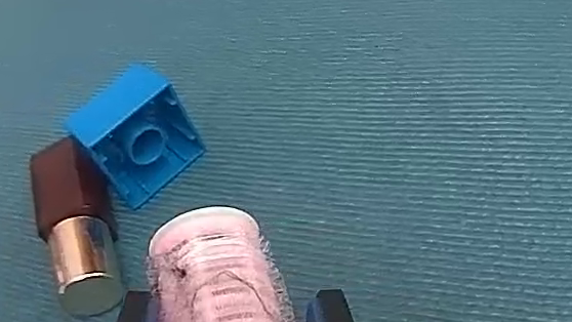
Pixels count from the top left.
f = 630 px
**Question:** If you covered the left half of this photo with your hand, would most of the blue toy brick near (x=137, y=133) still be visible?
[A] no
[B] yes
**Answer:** A

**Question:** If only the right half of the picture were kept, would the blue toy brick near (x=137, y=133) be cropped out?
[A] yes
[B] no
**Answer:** A

